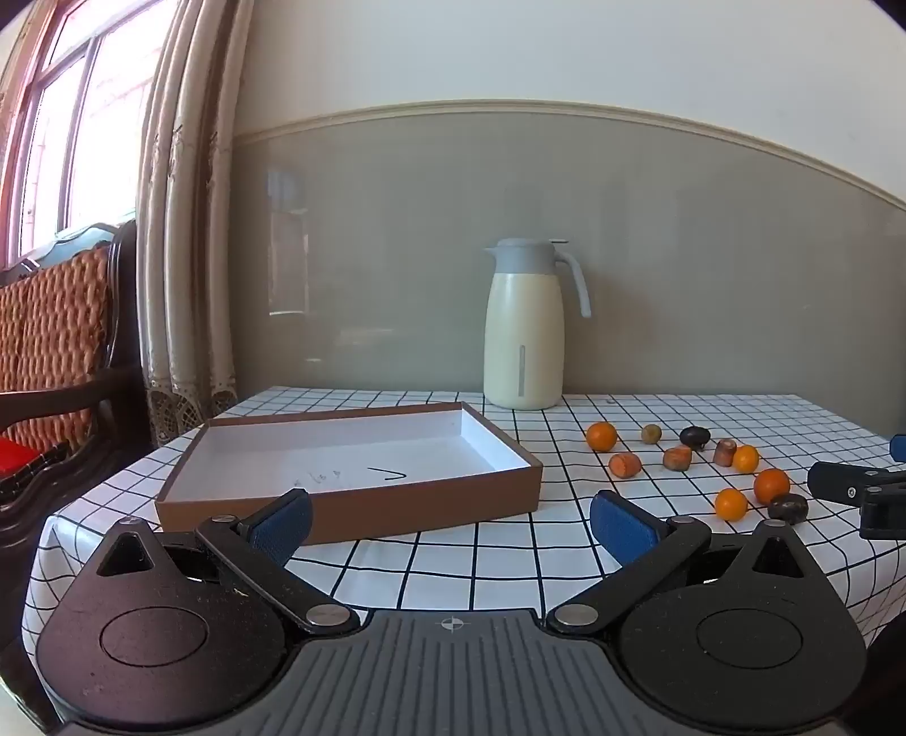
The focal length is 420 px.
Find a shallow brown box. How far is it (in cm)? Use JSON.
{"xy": [391, 471], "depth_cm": 45.4}
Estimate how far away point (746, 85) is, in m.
0.617
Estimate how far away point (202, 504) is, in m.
0.279
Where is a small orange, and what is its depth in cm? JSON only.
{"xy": [772, 481], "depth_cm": 33.6}
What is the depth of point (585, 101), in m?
0.681
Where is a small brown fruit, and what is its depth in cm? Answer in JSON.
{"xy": [678, 458], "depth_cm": 44.1}
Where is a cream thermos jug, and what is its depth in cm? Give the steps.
Pixel: (524, 325)
Edges: (535, 409), (539, 241)
Size in the image = √((539 − 535)² + (409 − 241)²) = 168 px
Physical size ≈ 27.1 cm
Depth = focal length × physical size ÷ size in the image = 420 × 27.1 ÷ 168 = 67.8 cm
